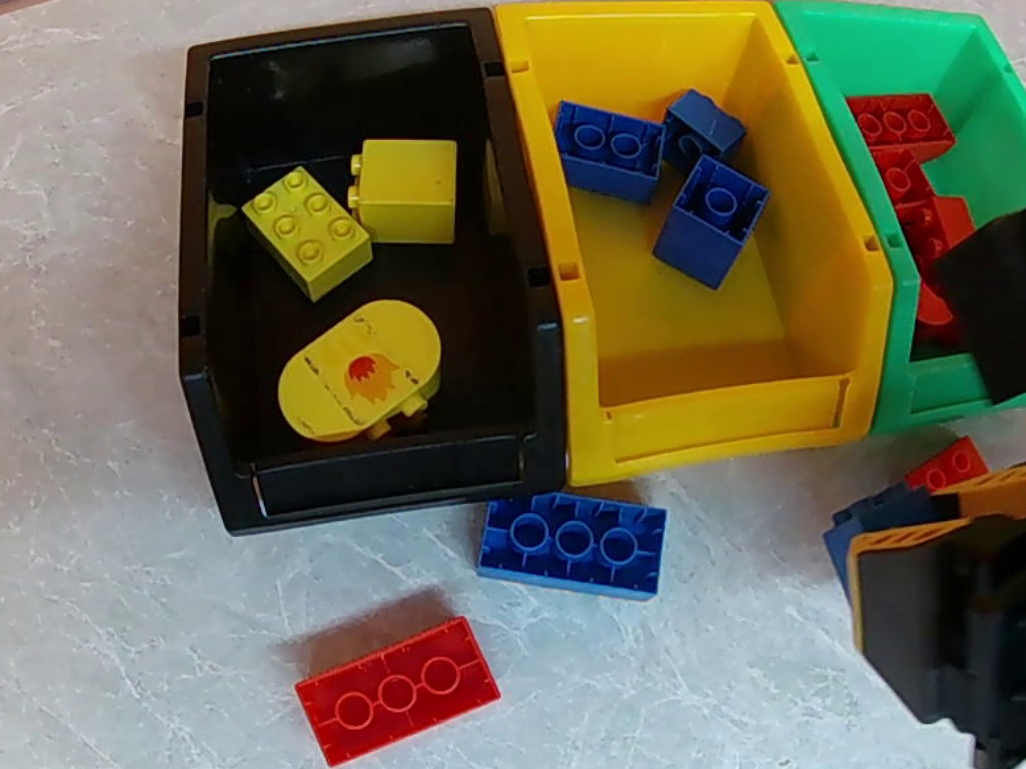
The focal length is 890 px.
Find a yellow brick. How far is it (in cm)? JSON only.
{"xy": [404, 181], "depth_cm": 34.7}
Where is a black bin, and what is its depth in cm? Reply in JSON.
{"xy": [281, 100], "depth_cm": 34.4}
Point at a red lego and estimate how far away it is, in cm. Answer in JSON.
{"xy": [434, 678], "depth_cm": 29.2}
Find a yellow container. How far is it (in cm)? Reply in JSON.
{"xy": [768, 354], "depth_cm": 35.5}
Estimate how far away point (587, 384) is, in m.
0.29
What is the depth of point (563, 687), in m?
0.31
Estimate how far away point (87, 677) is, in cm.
30.6
